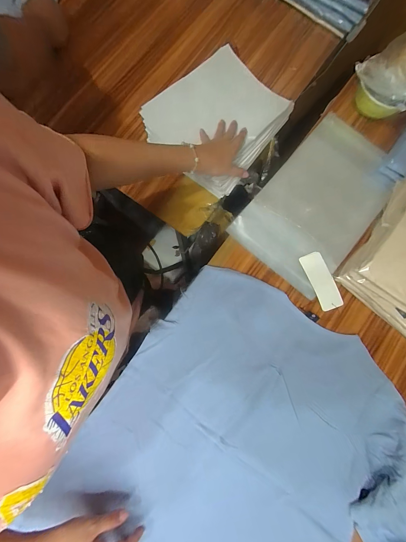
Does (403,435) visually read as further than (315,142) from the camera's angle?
No

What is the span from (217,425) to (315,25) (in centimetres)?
99.3

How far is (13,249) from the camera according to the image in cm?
13.3

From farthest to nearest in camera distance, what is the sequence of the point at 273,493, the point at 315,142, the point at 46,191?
the point at 315,142, the point at 273,493, the point at 46,191

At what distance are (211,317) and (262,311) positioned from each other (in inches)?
3.98

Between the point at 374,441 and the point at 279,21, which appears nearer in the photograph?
the point at 374,441

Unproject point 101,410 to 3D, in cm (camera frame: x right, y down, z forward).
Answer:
(-18.7, 25.7, 44.8)

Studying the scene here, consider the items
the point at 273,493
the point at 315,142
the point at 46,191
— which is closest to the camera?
the point at 46,191

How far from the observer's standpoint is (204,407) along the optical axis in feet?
1.515

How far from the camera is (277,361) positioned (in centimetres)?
47.9

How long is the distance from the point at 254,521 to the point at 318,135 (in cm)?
78.5

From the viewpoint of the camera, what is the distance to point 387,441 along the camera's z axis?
17.38 inches

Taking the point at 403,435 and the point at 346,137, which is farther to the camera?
the point at 346,137

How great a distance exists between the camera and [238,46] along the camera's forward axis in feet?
2.075

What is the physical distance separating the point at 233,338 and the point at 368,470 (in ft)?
1.043

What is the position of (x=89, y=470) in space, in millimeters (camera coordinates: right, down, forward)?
(-201, 351, 427)

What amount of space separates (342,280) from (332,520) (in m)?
0.417

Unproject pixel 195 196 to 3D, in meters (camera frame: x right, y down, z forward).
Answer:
(-0.016, -0.164, 0.539)

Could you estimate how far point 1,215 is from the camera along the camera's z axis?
12.8cm

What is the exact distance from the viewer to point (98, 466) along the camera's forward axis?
430mm

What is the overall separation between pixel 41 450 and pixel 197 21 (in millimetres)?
923

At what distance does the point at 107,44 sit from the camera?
0.597 metres

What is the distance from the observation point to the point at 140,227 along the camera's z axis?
51.65 inches
